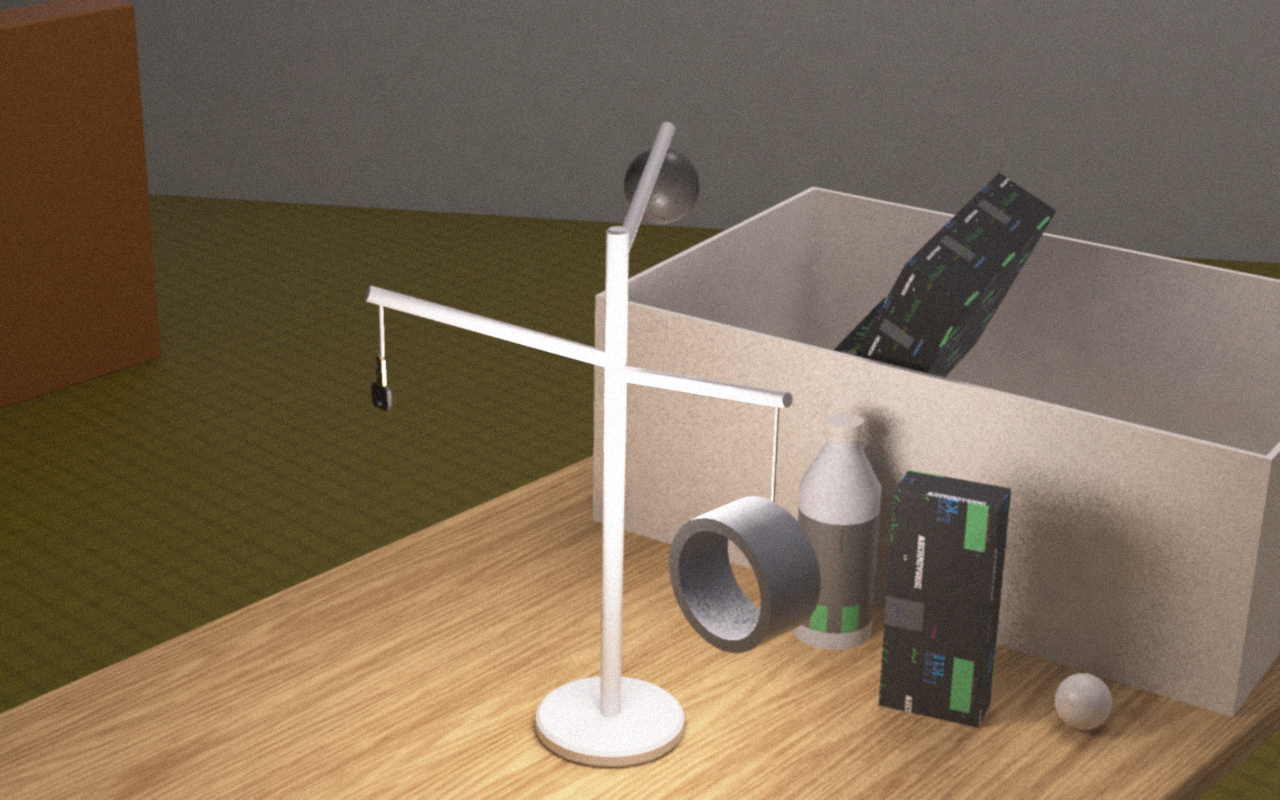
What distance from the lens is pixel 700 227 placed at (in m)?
4.672

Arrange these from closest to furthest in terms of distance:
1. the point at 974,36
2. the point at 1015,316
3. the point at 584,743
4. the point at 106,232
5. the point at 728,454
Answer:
the point at 584,743
the point at 728,454
the point at 1015,316
the point at 106,232
the point at 974,36

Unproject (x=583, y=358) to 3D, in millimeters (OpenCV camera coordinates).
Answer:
(-40, -29, 1448)

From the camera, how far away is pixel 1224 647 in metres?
1.594

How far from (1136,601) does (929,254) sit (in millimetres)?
319

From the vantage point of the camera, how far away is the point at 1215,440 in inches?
77.62

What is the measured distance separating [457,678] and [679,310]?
46.5 centimetres

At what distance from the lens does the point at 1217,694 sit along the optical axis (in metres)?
1.611

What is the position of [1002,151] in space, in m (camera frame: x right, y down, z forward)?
(0.789, -0.541, 4.510)

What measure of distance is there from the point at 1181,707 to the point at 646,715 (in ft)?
1.386

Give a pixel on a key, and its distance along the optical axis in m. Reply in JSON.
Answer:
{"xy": [380, 387], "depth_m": 1.421}

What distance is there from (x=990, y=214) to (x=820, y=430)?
0.229 metres

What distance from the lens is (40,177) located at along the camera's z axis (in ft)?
11.759

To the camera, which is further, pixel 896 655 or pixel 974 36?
pixel 974 36

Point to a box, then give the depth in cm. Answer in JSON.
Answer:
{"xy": [943, 596], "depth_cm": 155.8}

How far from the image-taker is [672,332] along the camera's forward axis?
178.7 centimetres

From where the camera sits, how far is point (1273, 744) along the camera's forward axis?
107.21 inches

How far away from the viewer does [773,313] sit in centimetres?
210.9

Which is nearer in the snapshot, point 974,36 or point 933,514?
point 933,514
